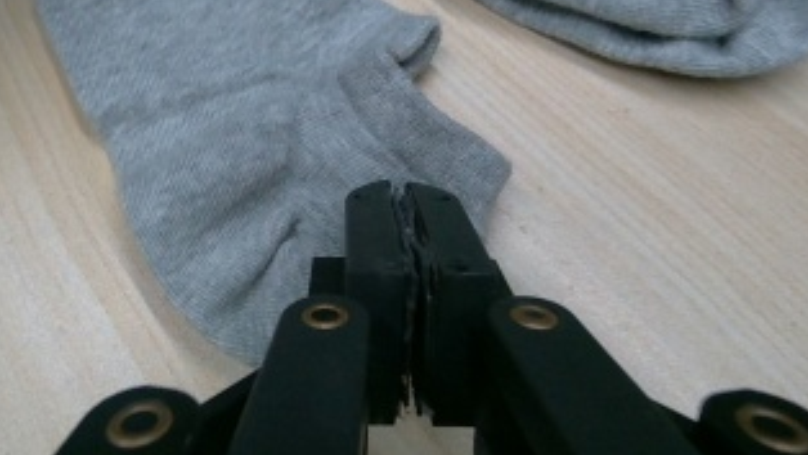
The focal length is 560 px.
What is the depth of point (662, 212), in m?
0.120
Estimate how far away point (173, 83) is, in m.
0.119
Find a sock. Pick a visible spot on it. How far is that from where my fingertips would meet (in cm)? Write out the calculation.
Where the fingertips would meet: pixel (393, 225), depth: about 11.2 cm
Sock: pixel (243, 60), depth: about 12.4 cm
Forward = object depth - fingertip depth = 12.4 - 11.2 = 1.2 cm
Right of the fingertips: about -3.2 cm
Down from the fingertips: about -3.6 cm
Total distance = sqrt(forward^2 + right^2 + down^2) = sqrt(1.2^2 + (-3.2)^2 + (-3.6)^2) = 5.0 cm
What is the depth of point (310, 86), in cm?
11.8
